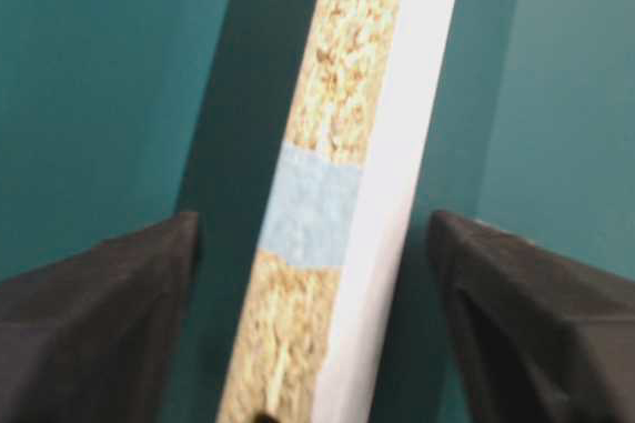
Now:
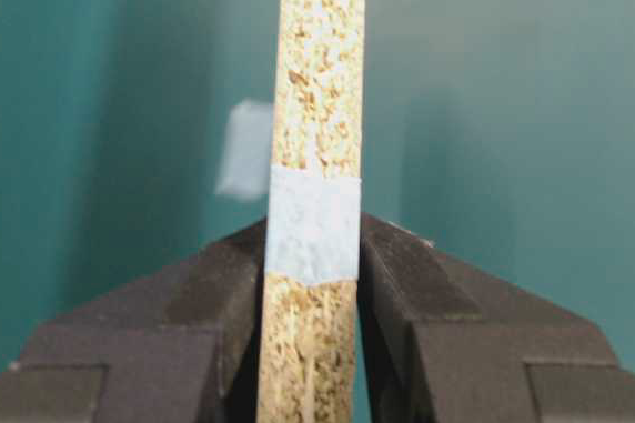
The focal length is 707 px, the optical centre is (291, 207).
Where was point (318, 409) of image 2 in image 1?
moved
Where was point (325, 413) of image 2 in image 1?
moved
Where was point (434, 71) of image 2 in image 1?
out of view
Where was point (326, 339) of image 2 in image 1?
moved
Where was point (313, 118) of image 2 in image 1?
moved
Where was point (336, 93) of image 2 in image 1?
moved
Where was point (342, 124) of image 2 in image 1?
moved
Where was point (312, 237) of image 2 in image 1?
moved
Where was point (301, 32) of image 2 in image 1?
moved
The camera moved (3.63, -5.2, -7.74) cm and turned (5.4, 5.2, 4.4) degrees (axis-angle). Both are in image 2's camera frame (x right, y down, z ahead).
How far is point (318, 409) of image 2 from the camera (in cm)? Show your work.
Same point in image 1: it moved, so can't triangulate
Depth ≈ 10.9 cm
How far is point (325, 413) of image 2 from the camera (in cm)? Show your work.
Same point in image 1: it moved, so can't triangulate
Depth ≈ 10.8 cm
